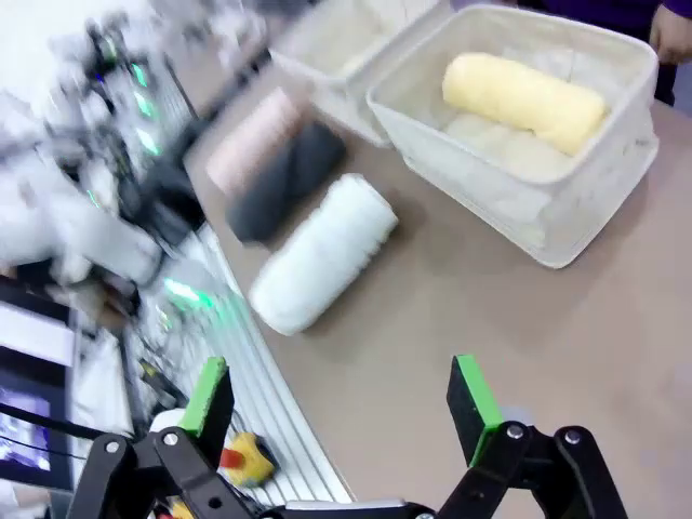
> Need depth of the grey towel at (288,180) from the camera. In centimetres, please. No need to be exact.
Estimated at 57 cm.
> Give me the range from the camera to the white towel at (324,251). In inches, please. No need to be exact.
Estimated at 18 in.
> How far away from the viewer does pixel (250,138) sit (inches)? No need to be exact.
I'd say 27 in.
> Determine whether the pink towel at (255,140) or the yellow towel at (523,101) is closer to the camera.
The yellow towel is nearer the lens.
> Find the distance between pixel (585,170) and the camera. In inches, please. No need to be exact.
Its depth is about 11 in.
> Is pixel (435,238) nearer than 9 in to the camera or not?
no
